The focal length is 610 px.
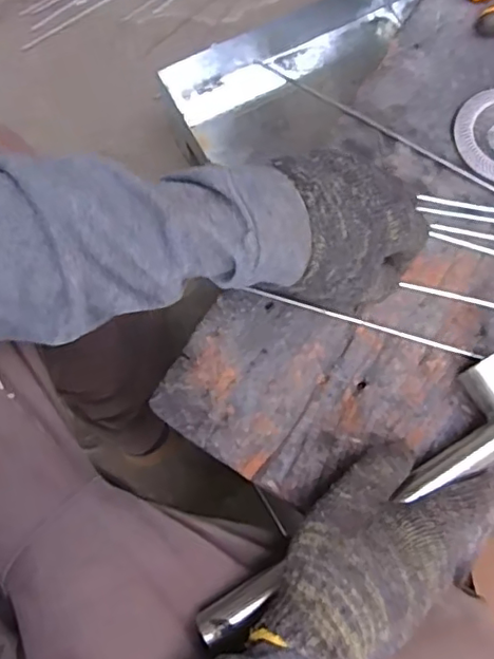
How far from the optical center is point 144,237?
32.0cm

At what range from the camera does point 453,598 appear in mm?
362

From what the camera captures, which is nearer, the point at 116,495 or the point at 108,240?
the point at 108,240

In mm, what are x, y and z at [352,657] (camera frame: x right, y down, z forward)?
(53, 164, 306)

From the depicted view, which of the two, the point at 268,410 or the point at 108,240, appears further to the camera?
the point at 268,410

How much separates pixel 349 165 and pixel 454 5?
25.0cm

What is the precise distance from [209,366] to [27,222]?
18.3cm

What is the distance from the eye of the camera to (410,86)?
19.23 inches

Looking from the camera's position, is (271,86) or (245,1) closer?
(271,86)

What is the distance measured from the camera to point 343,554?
0.32 m

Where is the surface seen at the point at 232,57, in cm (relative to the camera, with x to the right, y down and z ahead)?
(-1.7, -37.6, 85.1)

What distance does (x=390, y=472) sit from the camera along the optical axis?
1.190 feet

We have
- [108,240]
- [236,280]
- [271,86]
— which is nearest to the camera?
[108,240]

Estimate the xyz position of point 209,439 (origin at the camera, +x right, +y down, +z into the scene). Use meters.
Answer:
(-0.025, 0.077, 0.433)

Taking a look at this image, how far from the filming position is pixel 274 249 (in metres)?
0.33

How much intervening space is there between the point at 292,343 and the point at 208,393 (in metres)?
0.07

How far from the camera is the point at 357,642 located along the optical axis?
1.013 ft

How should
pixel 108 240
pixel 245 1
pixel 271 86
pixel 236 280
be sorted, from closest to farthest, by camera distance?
1. pixel 108 240
2. pixel 236 280
3. pixel 271 86
4. pixel 245 1

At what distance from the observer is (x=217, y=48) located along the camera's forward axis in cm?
82.5

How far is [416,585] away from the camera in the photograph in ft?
1.05

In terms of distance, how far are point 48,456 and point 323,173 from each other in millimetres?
242

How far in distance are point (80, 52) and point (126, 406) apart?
66.0 cm

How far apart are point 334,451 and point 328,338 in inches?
3.21
